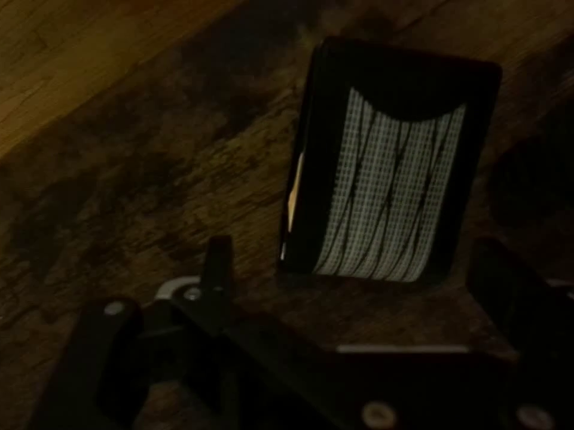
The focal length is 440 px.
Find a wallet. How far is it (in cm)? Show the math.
Pixel: (391, 185)
Endpoints: (366, 279), (409, 49)
Span in the image = sqrt((409 - 366)**2 + (279 - 49)**2) = 234 px
Physical span ~ 11.2 cm
Distance = focal length * physical span / span in the image = 440 * 11.2 / 234 = 21.1 cm
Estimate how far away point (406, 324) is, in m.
0.265
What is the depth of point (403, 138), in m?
0.198
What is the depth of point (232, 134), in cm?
22.2
